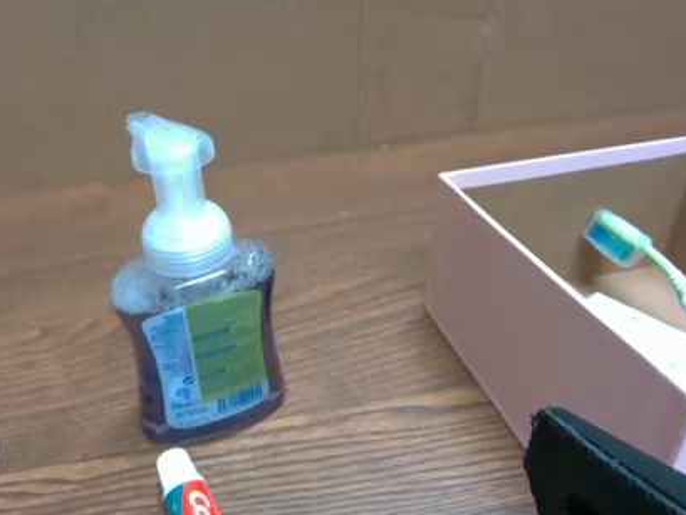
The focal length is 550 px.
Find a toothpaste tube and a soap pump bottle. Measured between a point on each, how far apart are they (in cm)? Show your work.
Toothpaste tube: at (190, 494), depth ≈ 24.8 cm
Soap pump bottle: at (190, 291), depth ≈ 25.2 cm
Offset in the image plane ≈ 9.2 cm
Depth offset = 25.2 - 24.8 = 0.4 cm
Total distance = √(offset in the image plane² + depth offset²) = √(9.2² + 0.4²) = 9.2 cm
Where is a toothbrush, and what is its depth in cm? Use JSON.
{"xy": [616, 237], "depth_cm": 34.9}
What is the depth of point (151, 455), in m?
0.292
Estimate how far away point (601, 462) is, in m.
0.075
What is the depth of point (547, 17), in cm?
60.4
